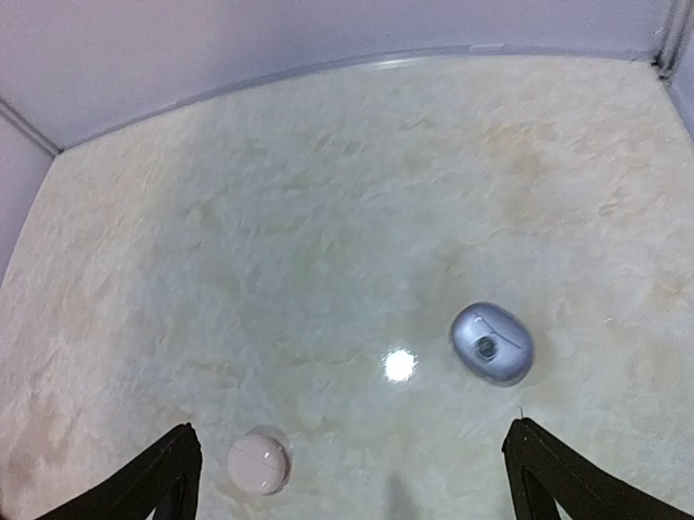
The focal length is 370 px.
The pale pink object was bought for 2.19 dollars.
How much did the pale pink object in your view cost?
The pale pink object cost 2.19 dollars.
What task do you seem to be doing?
Possibly picking up small objects
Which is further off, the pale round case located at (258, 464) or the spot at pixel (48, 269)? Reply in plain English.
It's the spot at pixel (48, 269).
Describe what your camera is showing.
Two black gripper fingers reach over a glossy, marble-patterned surface holding a shiny blue-grey oval object and a small pale pink rounded one, with pale lilac walls behind.
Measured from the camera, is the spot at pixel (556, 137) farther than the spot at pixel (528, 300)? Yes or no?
yes
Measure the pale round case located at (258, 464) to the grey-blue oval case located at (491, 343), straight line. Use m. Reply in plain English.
Close to 0.205 m.
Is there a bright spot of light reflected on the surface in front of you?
Yes, a bright white reflection shows on the glossy surface.
